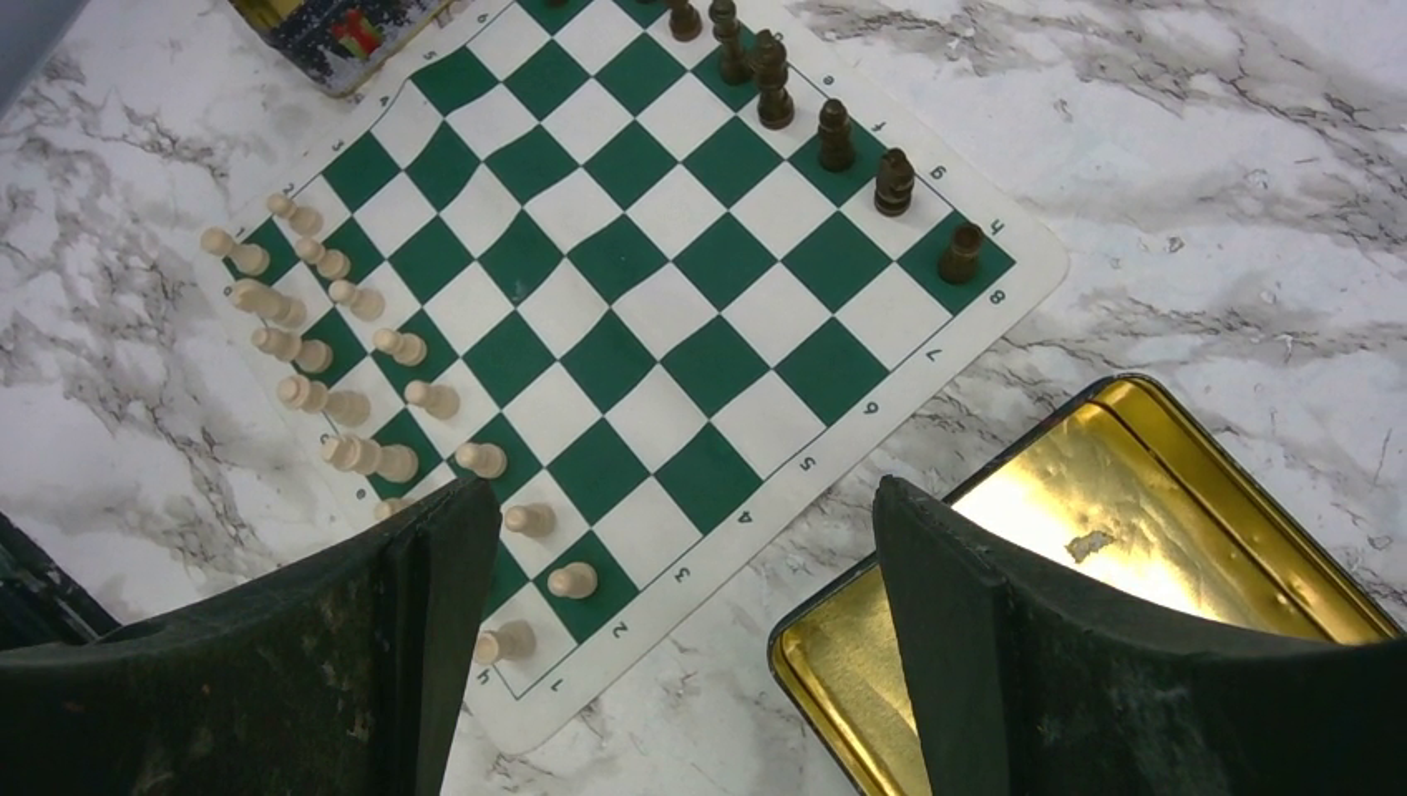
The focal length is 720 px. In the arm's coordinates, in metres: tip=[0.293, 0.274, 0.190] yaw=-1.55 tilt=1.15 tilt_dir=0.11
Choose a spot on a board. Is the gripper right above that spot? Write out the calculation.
Board: pixel (691, 324)
Where the gripper would land: (770, 548)
Error right in the image ≈ -0.034 m
Error up in the image ≈ 0.105 m
Image right, in the arm's axes = (cos(yaw), sin(yaw)) = (cos(-1.55), sin(-1.55)) = (0.021, -1.000)
Image up, in the arm's axes = (-sin(yaw), cos(yaw)) = (1.000, 0.021)
Move = error right × image right + error up × image up = -0.034 × (0.021, -1.000) + 0.105 × (1.000, 0.021) = (0.104, 0.036) m
Target = tip + move = (0.293, 0.274) + (0.104, 0.036) = (0.397, 0.310) m
Length of the move = √(0.104² + 0.036²) = 0.110 m
Lined up (within 0.02 m)? 0.110 ≥ 0.02, so no
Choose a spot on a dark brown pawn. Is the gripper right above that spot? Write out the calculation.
Dark brown pawn: pixel (896, 169)
Where the gripper would land: (770, 548)
Error right in the image ≈ 0.062 m
Error up in the image ≈ 0.151 m
Image right, in the arm's axes = (cos(yaw), sin(yaw)) = (cos(-1.55), sin(-1.55)) = (0.021, -1.000)
Image up, in the arm's axes = (-sin(yaw), cos(yaw)) = (1.000, 0.021)
Move = error right × image right + error up × image up = 0.062 × (0.021, -1.000) + 0.151 × (1.000, 0.021) = (0.152, -0.059) m
Target = tip + move = (0.293, 0.274) + (0.152, -0.059) = (0.445, 0.215) m
Length of the move = √(0.152² + (-0.059)²) = 0.163 m
Lined up (within 0.02 m)? 0.163 ≥ 0.02, so no
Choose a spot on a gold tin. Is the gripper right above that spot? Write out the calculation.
Gold tin: pixel (1115, 493)
Where the gripper would land: (770, 548)
Error right in the image ≈ 0.140 m
Error up in the image ≈ 0.019 m
Image right, in the arm's axes = (cos(yaw), sin(yaw)) = (cos(-1.55), sin(-1.55)) = (0.021, -1.000)
Image up, in the arm's axes = (-sin(yaw), cos(yaw)) = (1.000, 0.021)
Move = error right × image right + error up × image up = 0.140 × (0.021, -1.000) + 0.019 × (1.000, 0.021) = (0.022, -0.140) m
Target = tip + move = (0.293, 0.274) + (0.022, -0.140) = (0.315, 0.134) m
Length of the move = √(0.022² + (-0.140)²) = 0.142 m
Lined up (within 0.02 m)? 0.142 ≥ 0.02, so no
